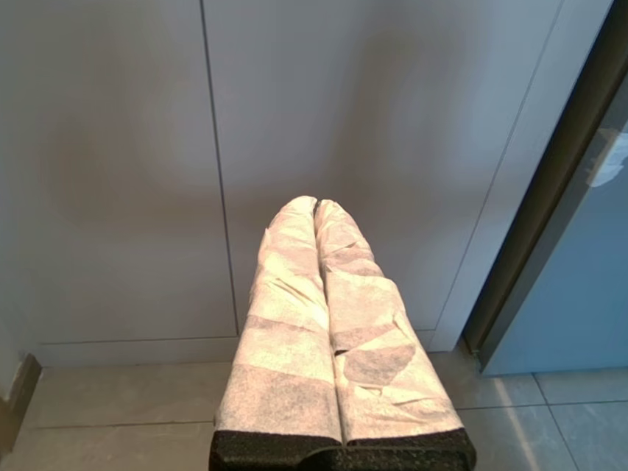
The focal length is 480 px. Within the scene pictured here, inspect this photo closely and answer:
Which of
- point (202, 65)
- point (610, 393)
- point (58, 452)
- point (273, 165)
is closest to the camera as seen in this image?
point (202, 65)

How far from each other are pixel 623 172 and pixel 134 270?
82.9cm

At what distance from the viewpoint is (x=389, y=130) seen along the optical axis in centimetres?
76.2

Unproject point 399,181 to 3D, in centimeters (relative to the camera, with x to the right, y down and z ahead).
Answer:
(13.8, -9.2, 83.6)

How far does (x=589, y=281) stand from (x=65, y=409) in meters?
1.12

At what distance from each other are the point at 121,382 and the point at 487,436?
2.733 feet

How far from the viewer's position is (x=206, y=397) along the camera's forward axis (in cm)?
110.7

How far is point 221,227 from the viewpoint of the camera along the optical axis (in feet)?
2.82

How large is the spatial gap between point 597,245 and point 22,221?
98.0 centimetres

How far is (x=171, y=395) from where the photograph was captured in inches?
43.50

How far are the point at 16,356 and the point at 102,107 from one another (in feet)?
2.19

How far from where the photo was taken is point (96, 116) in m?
0.67

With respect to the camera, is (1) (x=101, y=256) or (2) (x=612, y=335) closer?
(1) (x=101, y=256)

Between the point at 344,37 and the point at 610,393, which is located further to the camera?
the point at 610,393

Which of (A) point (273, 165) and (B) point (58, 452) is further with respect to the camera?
(B) point (58, 452)

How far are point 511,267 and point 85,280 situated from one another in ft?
2.76

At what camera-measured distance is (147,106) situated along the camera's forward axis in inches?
26.61

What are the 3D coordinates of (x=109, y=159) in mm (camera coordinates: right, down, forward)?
(-317, -119, 727)

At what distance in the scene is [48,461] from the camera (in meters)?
0.98

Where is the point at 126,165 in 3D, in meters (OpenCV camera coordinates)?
(-0.295, -0.110, 0.740)

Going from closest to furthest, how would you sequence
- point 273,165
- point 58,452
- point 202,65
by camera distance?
point 202,65 < point 273,165 < point 58,452

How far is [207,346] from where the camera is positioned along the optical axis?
1.12 m

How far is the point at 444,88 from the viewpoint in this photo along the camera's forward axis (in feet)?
2.37
